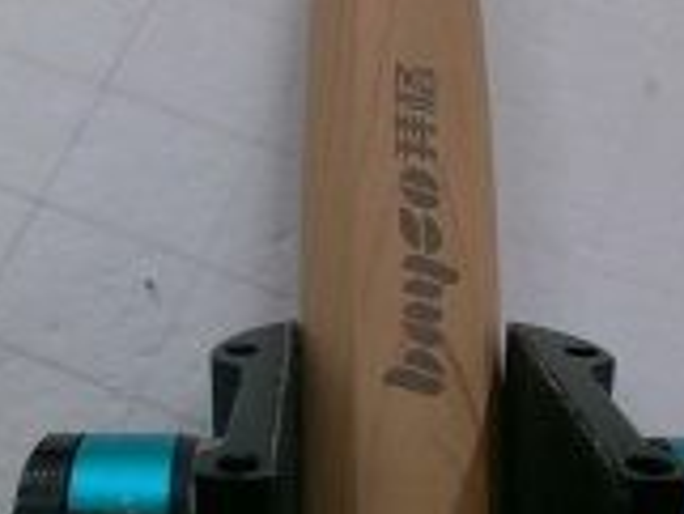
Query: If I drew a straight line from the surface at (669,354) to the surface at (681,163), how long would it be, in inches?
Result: Approximately 1.2 in.
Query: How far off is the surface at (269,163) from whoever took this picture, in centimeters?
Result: 13.0 cm or so.
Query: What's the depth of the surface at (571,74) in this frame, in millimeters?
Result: Looks like 139 mm.
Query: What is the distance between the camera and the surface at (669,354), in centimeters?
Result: The surface at (669,354) sits about 12.1 cm away.
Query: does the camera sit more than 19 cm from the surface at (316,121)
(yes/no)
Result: No.
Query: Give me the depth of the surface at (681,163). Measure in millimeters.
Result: About 134 mm from the camera.
